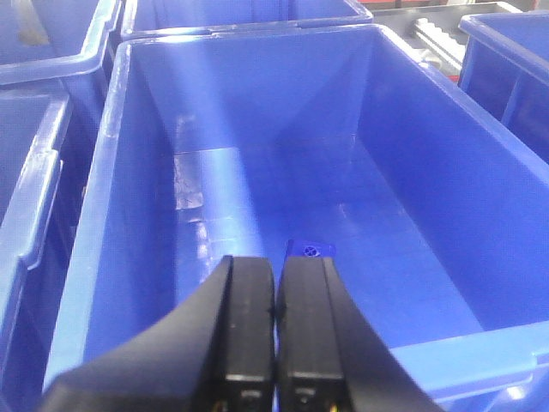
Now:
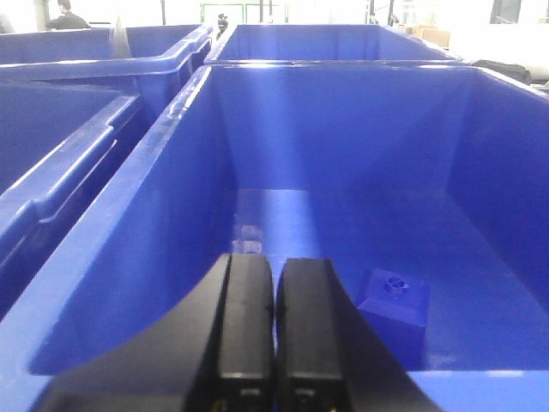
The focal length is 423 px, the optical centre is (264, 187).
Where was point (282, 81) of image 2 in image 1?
[202, 52]
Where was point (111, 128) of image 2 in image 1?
[56, 152]
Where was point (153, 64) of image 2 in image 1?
[77, 65]
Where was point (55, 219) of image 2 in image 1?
[40, 261]
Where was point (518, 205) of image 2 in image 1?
[408, 156]
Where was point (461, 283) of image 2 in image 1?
[366, 224]
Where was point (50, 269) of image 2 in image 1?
[62, 328]
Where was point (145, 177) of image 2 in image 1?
[106, 217]
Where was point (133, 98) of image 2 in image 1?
[64, 103]
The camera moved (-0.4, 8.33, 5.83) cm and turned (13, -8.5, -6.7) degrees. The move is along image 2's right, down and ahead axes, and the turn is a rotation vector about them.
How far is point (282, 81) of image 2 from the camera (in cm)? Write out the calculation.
In image 1: (202, 52)
Lens distortion: small
Without the rotation = (202, 52) rotated by (-13, 8.5, 6.7) degrees = (276, 151)
Shift in y = 151 - 81 = 70 px
Pixels from centre = 151 - 187 = -36 px
Depth = (focal length * move down - pixels from centre * move ahead) / shift = (423 * 8.33 - (-36) * 5.83) / 70 = (3523.59 - (-209.88)) / 70 = 3733.47 / 70 = 53.3 cm
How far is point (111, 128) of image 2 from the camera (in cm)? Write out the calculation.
In image 1: (56, 152)
Lens distortion: small
Without the rotation = (56, 152) rotated by (-13, 8.5, 6.7) degrees = (129, 228)
Shift in y = 228 - 128 = 100 px
Pixels from centre = 228 - 187 = 41 px
Depth = (focal length * move down - pixels from centre * move ahead) / shift = (423 * 8.33 - 41 * 5.83) / 100 = (3523.59 - 239.03) / 100 = 3284.56 / 100 = 32.8 cm
